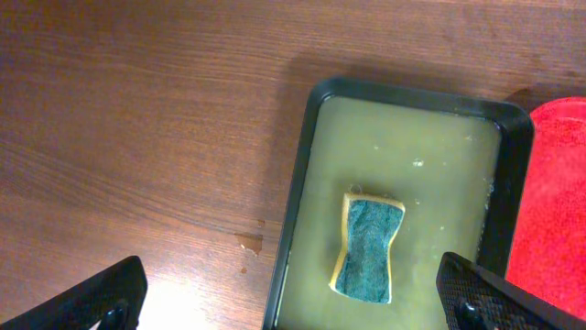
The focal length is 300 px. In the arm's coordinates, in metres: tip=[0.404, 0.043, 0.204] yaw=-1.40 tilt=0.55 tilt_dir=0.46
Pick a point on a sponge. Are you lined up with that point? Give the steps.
Sponge: pixel (373, 214)
Going straight down, the gripper lands at: (328, 213)
Offset right in the picture ~ 0.042 m
Offset up in the picture ~ 0.002 m
Picture right, in the arm's axes = (cos(yaw), sin(yaw)) = (cos(-1.40), sin(-1.40)) = (0.170, -0.985)
Picture up, in the arm's axes = (-sin(yaw), cos(yaw)) = (0.985, 0.170)
Move = offset right * picture right + offset up * picture up = 0.042 * (0.170, -0.985) + 0.002 * (0.985, 0.170) = (0.009, -0.041) m
Goal = tip + move = (0.404, 0.043) + (0.009, -0.041) = (0.413, 0.002) m
Distance to move = sqrt(0.009**2 + (-0.041)**2) = 0.042 m
Lined up (within 0.02 m)? 0.042 >= 0.02, so no
